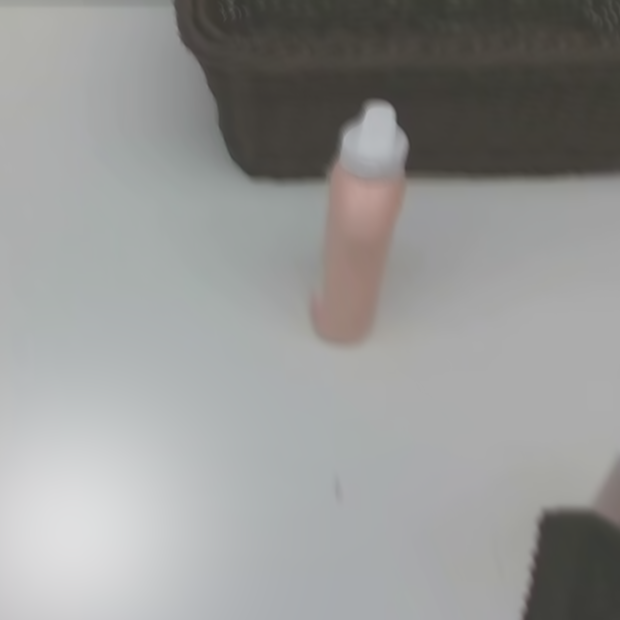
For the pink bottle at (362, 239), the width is one inch.
